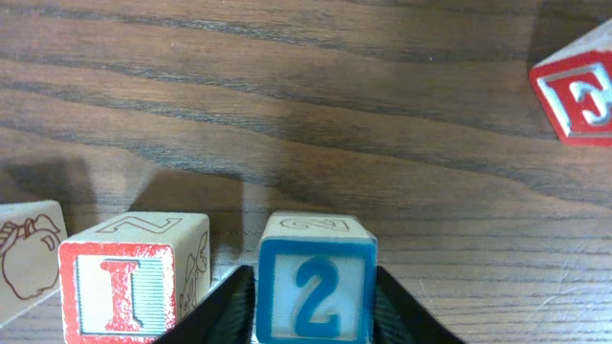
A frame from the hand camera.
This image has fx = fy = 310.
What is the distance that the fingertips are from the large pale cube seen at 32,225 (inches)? About 3.4 in
